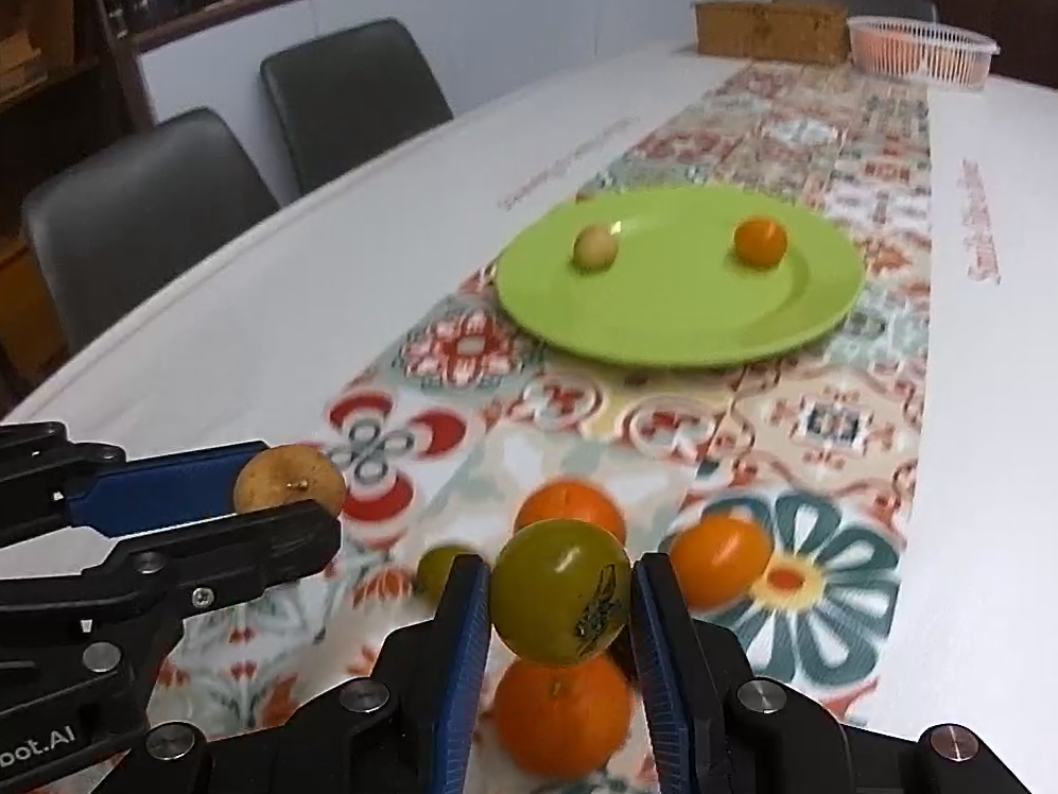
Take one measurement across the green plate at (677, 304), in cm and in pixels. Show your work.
True span ≈ 21.1 cm
Edge pixels: (496, 277), (862, 277)
Apparent span = 862 - 496 = 366 px
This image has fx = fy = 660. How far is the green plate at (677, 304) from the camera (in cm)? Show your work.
Distance = focal length * true span / apparent span = 660 * 21.1 / 366 = 38.0 cm
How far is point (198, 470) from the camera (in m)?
0.148
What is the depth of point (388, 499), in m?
0.276
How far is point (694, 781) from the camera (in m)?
0.066
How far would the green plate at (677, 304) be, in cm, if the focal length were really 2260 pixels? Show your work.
Distance = focal length * true span / apparent span = 2260 * 21.1 / 366 = 130.3 cm
